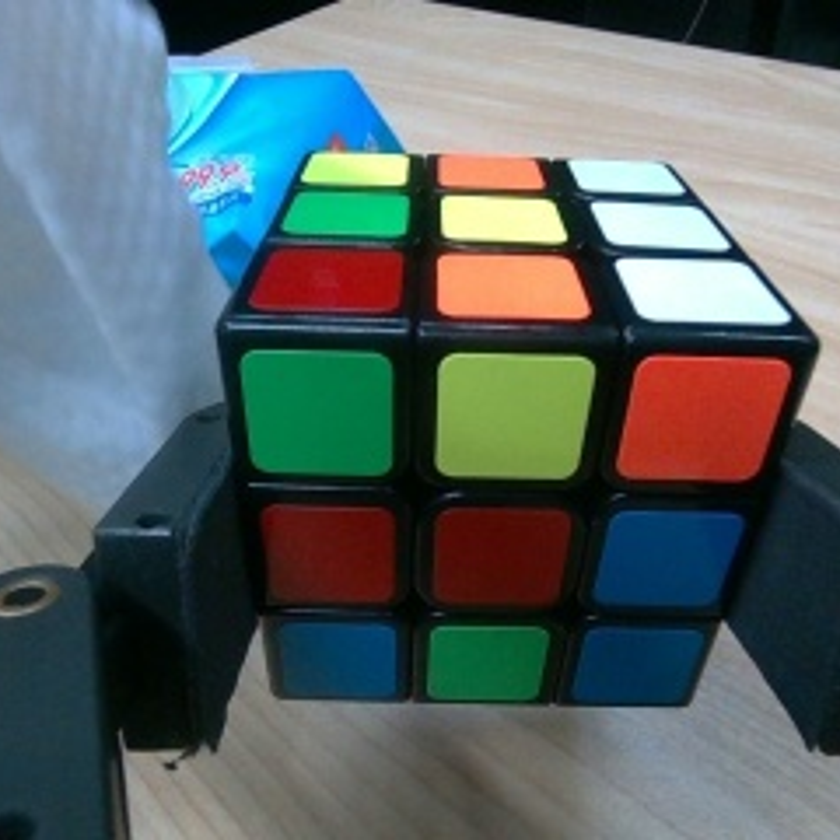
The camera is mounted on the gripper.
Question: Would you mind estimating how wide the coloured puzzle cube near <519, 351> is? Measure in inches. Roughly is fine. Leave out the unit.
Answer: 2

